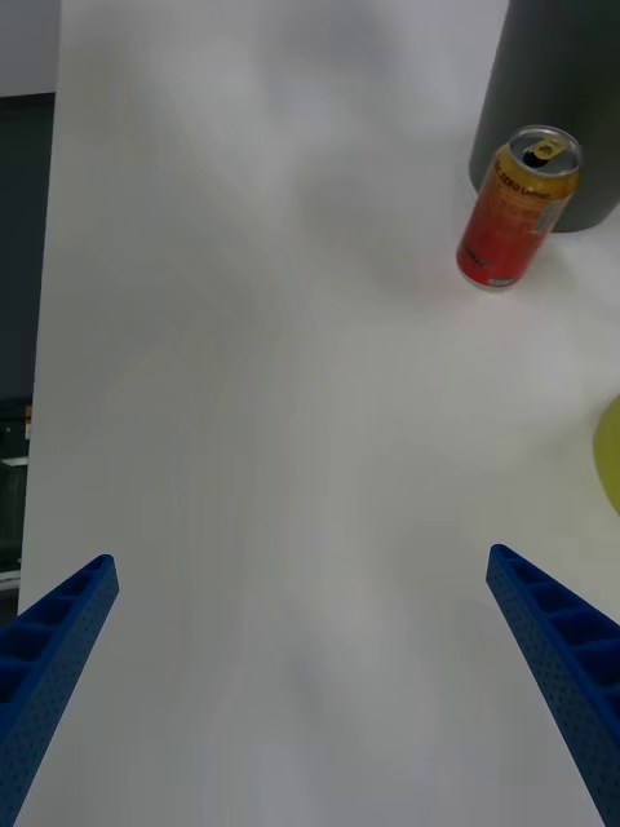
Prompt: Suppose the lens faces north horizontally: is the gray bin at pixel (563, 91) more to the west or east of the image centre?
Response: East

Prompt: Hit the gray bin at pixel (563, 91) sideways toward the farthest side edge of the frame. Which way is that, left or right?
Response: Left

